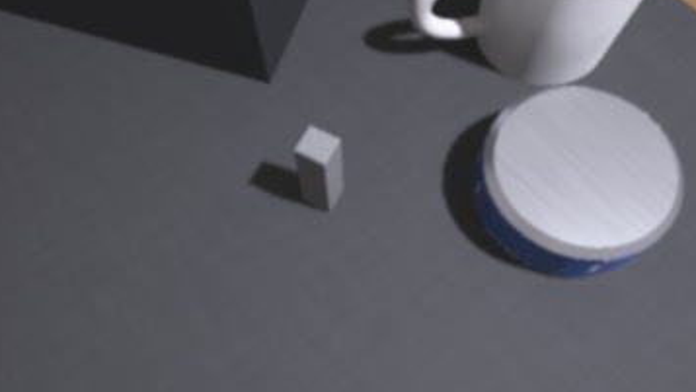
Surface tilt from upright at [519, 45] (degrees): 2 deg
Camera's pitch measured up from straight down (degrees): 23 deg
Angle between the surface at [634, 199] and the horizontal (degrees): 0 deg
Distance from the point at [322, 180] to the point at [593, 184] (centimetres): 11.6 cm
